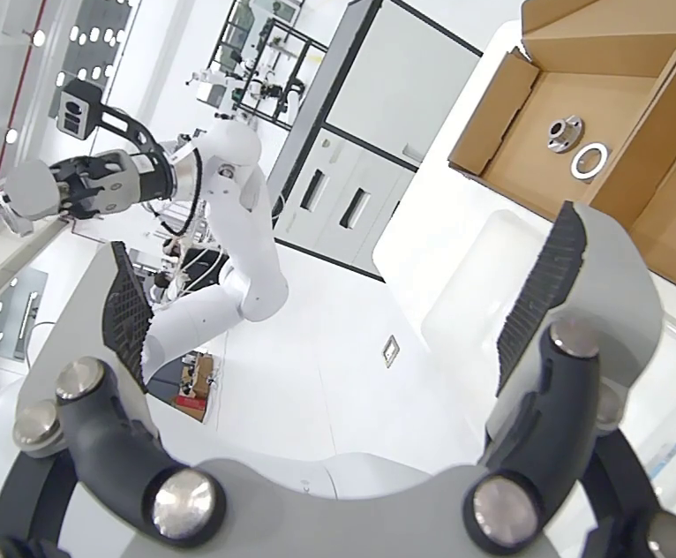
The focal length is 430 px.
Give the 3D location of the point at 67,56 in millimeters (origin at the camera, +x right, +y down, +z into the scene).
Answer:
(-3526, -2834, 5067)

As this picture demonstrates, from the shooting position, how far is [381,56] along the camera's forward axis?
1.033m

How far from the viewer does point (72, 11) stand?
4781mm

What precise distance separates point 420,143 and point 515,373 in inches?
46.22

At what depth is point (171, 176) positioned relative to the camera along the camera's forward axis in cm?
48.6

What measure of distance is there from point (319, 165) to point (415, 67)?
1.226 feet

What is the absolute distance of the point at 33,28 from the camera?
4521 millimetres

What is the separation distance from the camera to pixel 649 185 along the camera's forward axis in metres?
0.426

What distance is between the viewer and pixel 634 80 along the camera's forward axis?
485mm

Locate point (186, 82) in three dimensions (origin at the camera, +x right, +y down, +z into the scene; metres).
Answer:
(-1.933, -2.403, 4.963)

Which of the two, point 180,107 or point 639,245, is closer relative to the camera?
point 639,245

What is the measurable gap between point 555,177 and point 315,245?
76.2 cm

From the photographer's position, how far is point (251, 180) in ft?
1.839

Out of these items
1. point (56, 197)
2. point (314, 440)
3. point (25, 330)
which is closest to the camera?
point (56, 197)

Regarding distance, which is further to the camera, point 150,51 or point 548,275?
point 150,51

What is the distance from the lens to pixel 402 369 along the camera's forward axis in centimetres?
244.0

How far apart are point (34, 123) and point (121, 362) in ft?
21.856

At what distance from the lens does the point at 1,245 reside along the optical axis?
205.70 inches

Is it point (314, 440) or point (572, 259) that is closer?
point (572, 259)

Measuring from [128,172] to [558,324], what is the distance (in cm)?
47.7

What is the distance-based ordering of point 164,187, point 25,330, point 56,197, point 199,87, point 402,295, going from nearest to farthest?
point 56,197 < point 164,187 < point 402,295 < point 199,87 < point 25,330

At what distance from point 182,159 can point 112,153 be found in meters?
0.073

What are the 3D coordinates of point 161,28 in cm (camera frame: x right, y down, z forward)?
(-238.5, -325.5, 514.8)
